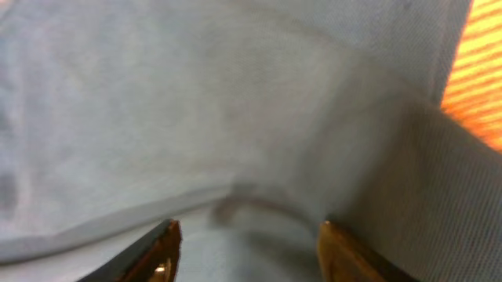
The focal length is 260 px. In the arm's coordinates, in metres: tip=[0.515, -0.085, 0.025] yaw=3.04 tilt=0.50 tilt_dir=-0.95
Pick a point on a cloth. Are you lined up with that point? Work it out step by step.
Cloth: at (234, 116)
Going straight down, the gripper lands at: (269, 209)
Offset right in the image ≈ -0.021 m
Offset up in the image ≈ 0.045 m
Image right, in the arm's axes = (cos(yaw), sin(yaw)) = (cos(3.04), sin(3.04)) = (-0.995, 0.101)
Image up, in the arm's axes = (-sin(yaw), cos(yaw)) = (-0.101, -0.995)
Move = offset right × image right + offset up × image up = -0.021 × (-0.995, 0.101) + 0.045 × (-0.101, -0.995) = (0.016, -0.047) m
Goal = tip + move = (0.515, -0.085) + (0.016, -0.047) = (0.531, -0.132) m
Distance to move = √(0.016² + (-0.047)²) = 0.050 m
Lined up (within 0.02 m)? 0.050 ≥ 0.02, so no
